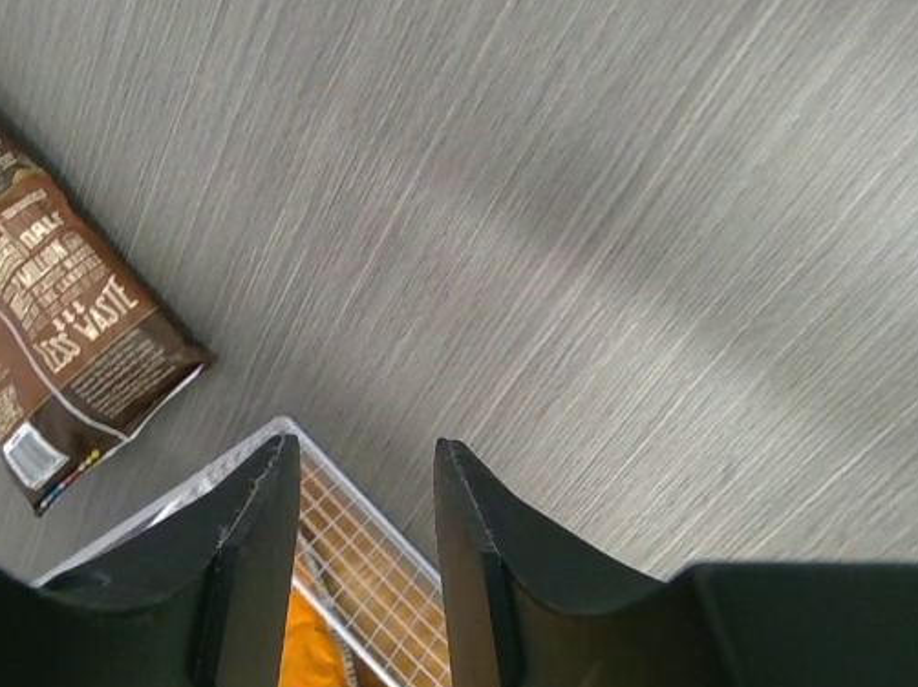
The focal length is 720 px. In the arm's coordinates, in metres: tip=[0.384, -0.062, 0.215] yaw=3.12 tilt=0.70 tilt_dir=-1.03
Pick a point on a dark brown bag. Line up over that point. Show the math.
Dark brown bag: pixel (17, 318)
Spot straight below the gripper: (552, 287)
Gap right in the image ≈ -0.283 m
Gap up in the image ≈ -0.031 m
Image right, in the arm's axes = (cos(yaw), sin(yaw)) = (cos(3.12), sin(3.12)) = (-1.000, 0.022)
Image up, in the arm's axes = (-sin(yaw), cos(yaw)) = (-0.022, -1.000)
Move = gap right * image right + gap up * image up = -0.283 * (-1.000, 0.022) + (-0.031) * (-0.022, -1.000) = (0.284, 0.025) m
New position = tip + move = (0.384, -0.062) + (0.284, 0.025) = (0.668, -0.037) m
Distance to move = sqrt(0.284^2 + 0.025^2) = 0.285 m
Already lined up (within 0.02 m)? 0.285 >= 0.02, so no
